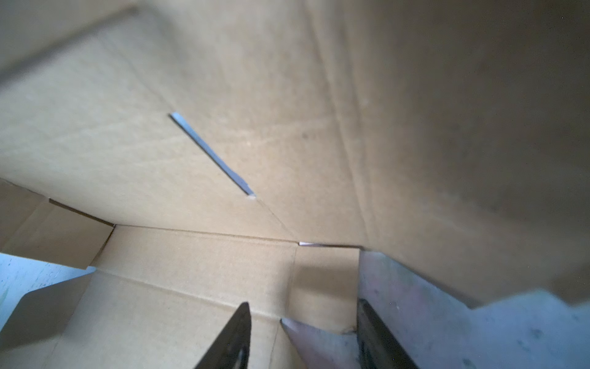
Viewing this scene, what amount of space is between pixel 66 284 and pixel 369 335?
26.7 cm

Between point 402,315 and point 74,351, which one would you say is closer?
point 402,315

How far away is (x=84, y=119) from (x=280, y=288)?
0.339ft

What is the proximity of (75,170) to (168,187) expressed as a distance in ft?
0.156

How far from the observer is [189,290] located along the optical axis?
14.1 cm

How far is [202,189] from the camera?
0.088 m

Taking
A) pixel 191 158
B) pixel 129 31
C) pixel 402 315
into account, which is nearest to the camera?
pixel 129 31

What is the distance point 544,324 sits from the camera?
7.4 cm

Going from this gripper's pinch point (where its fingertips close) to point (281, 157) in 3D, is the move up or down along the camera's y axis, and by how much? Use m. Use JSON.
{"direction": "up", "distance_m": 0.060}

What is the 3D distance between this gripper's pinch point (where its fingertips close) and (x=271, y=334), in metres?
0.028

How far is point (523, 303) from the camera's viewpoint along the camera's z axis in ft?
0.255

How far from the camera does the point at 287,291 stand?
114 millimetres

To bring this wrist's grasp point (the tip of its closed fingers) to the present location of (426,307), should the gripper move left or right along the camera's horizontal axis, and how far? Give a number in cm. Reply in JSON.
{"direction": "right", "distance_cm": 5.5}

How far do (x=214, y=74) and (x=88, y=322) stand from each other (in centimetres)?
23.8

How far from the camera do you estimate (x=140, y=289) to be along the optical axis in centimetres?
16.1

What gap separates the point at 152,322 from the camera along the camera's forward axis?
0.467 feet

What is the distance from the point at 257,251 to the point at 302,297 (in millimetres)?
38

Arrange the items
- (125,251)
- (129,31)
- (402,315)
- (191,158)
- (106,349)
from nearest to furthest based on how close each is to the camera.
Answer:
1. (129,31)
2. (191,158)
3. (402,315)
4. (106,349)
5. (125,251)

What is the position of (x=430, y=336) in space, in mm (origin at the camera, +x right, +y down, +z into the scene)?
(53, 55, 85)

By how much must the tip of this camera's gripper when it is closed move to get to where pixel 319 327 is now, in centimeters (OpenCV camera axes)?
(1.0, 1.1, 0.7)

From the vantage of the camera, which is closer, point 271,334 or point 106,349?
point 271,334

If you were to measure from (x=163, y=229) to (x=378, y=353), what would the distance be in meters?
0.180

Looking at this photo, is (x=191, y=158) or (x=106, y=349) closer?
(x=191, y=158)

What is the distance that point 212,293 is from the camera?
133 mm

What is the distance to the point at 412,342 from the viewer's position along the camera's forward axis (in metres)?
0.086

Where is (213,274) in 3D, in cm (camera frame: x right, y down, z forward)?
(-5.8, 5.1, 13.8)

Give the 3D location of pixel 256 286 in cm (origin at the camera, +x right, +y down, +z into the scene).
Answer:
(-2.6, 5.1, 12.3)
